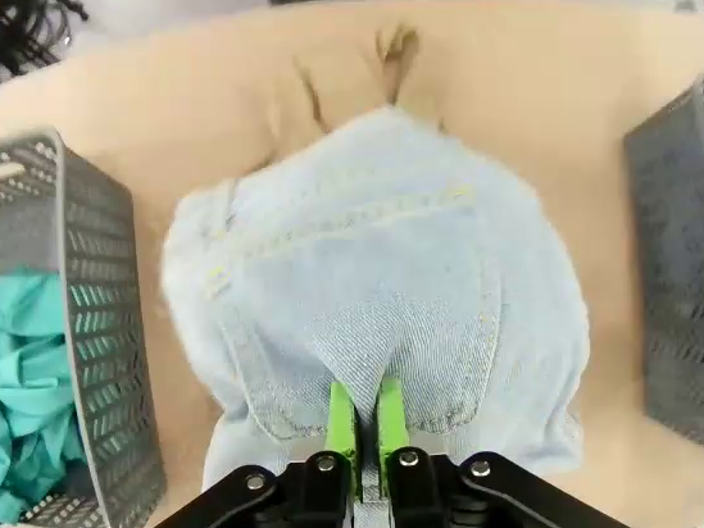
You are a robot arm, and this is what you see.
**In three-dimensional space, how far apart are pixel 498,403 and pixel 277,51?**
338 mm.

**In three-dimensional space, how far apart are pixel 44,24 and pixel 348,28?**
1541 mm.

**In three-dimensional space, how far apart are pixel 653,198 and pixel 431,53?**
232 mm.

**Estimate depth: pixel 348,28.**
371 mm.

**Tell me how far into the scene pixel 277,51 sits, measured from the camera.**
370 mm.

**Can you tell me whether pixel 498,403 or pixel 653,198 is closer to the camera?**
Pixel 498,403.

